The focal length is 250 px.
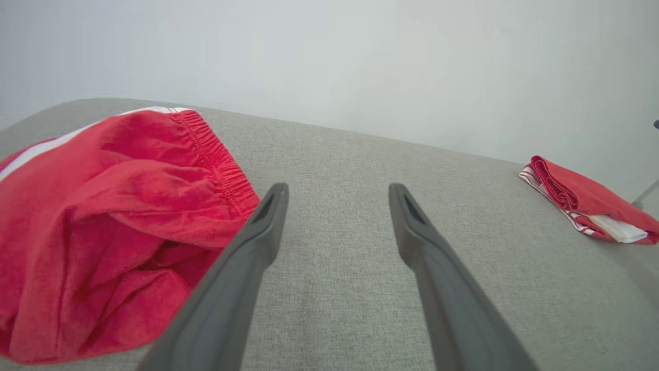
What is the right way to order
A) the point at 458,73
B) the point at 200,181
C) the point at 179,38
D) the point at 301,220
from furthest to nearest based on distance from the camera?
the point at 458,73 > the point at 179,38 > the point at 301,220 > the point at 200,181

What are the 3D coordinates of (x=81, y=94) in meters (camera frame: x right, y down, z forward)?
(-0.472, -0.155, 0.449)

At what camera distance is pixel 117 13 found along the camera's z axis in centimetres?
38.4

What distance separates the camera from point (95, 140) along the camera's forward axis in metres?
0.12

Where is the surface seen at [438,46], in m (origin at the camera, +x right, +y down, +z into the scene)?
(0.211, -0.253, 0.484)

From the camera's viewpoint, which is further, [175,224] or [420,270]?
[175,224]

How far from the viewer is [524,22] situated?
473 mm

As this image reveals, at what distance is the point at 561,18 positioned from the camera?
1.546 feet

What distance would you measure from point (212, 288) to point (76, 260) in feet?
0.29

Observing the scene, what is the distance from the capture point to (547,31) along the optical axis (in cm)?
48.5

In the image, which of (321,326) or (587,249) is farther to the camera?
(587,249)

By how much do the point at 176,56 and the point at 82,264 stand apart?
441mm

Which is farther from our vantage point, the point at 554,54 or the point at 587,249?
the point at 554,54

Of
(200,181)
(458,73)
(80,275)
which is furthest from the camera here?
(458,73)

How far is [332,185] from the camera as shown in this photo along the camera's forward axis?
0.27 metres

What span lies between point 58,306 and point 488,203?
386 millimetres

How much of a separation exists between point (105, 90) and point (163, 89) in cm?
11.0

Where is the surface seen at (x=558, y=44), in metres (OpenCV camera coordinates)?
(0.478, -0.275, 0.502)

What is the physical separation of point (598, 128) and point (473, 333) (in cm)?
90.2

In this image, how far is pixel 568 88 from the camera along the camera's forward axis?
0.56 meters

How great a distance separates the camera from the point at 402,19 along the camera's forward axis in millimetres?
449

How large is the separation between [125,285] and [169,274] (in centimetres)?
2.0

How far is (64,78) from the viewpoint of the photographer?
427 millimetres
